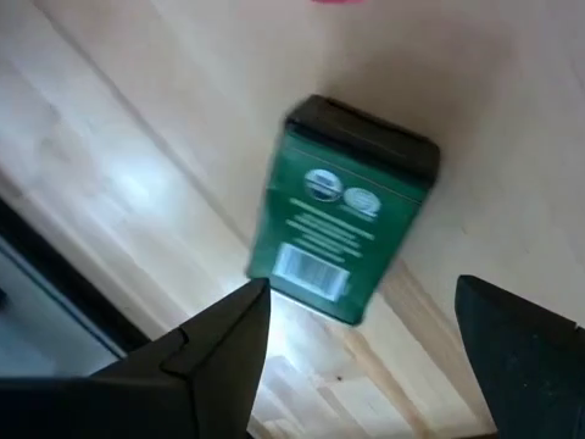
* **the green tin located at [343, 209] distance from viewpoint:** 15 centimeters
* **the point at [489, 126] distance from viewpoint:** 14 centimeters
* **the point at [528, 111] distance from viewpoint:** 13 centimeters
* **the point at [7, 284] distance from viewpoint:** 29 centimeters
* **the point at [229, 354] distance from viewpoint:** 8 centimeters
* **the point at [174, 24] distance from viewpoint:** 17 centimeters
